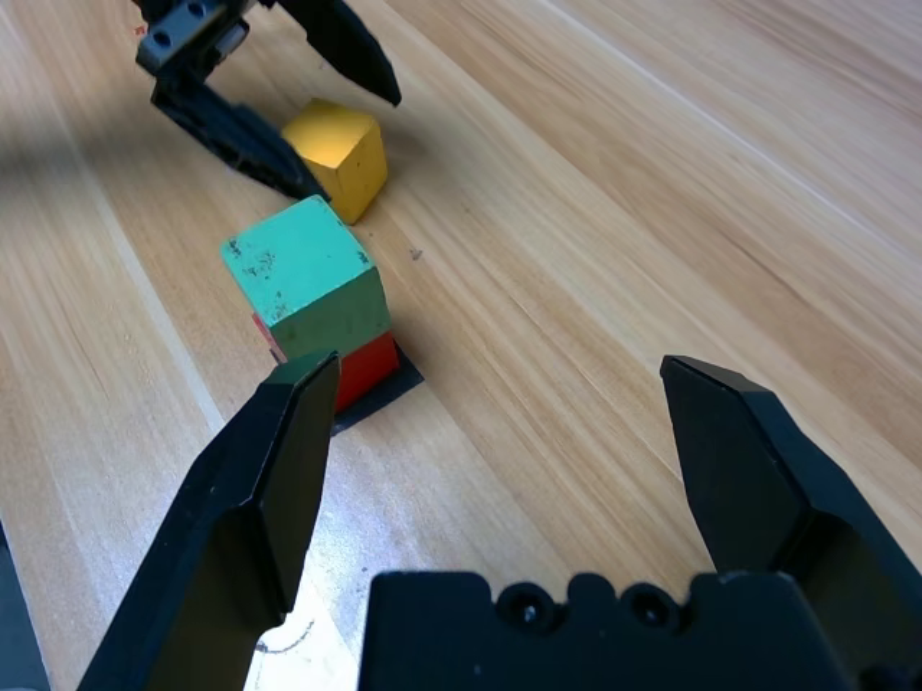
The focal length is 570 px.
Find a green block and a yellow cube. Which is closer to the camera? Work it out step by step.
Green block: at (306, 274), depth: about 19.3 cm
Yellow cube: at (337, 137), depth: about 27.7 cm
Depths: 19.3 < 27.7
Closer to the camera: green block
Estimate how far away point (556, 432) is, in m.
0.237
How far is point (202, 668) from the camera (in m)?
0.070
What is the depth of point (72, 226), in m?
0.307
